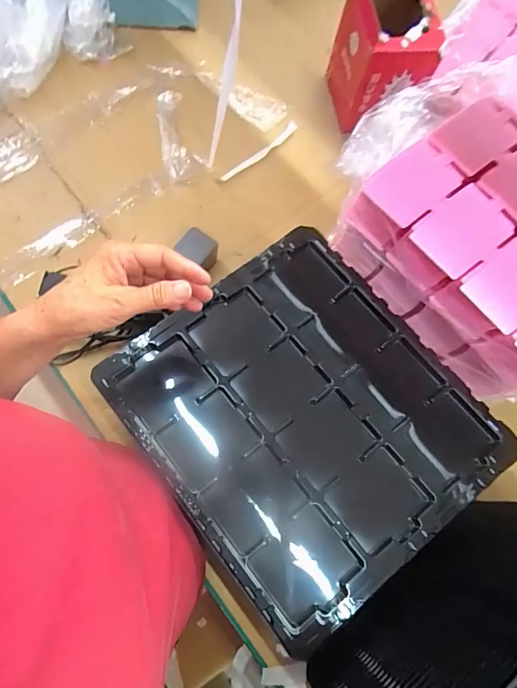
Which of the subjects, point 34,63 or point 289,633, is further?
point 34,63

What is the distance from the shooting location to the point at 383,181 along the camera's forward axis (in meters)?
0.504

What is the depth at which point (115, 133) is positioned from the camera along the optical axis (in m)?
0.780

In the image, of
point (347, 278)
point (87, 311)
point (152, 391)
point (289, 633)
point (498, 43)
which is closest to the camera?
point (87, 311)

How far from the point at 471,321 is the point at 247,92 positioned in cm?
62.1

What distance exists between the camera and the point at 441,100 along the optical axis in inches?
24.98

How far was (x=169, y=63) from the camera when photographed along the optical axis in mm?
805

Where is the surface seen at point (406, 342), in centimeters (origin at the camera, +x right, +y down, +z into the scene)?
(17.2, 0.5, 49.1)

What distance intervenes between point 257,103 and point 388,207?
0.459 meters

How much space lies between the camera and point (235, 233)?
738mm

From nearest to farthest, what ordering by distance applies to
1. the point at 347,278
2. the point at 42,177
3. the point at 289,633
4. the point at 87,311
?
the point at 87,311
the point at 289,633
the point at 347,278
the point at 42,177

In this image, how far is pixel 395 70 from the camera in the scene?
0.705 metres

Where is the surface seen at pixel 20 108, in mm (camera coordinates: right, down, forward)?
(-448, -426, 728)

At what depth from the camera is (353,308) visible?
2.475 feet

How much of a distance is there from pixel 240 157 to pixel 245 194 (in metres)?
0.066

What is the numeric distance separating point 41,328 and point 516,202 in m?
0.522

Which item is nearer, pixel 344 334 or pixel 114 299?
pixel 114 299

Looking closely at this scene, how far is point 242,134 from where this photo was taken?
0.771 m

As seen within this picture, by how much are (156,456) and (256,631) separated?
0.289 meters

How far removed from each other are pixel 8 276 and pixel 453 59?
800 mm

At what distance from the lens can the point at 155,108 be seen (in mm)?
773

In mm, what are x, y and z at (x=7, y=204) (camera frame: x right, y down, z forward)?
(-453, -241, 677)
